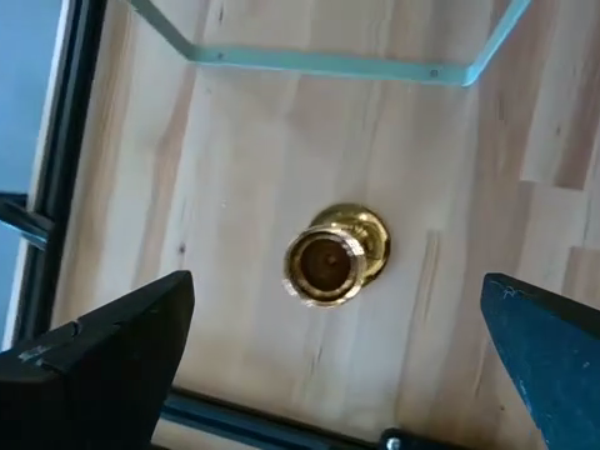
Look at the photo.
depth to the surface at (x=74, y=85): 35 centimeters
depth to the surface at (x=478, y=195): 31 centimeters
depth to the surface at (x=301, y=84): 33 centimeters
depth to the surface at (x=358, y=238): 31 centimeters
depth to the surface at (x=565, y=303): 8 centimeters
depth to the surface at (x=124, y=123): 36 centimeters
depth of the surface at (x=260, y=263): 34 centimeters
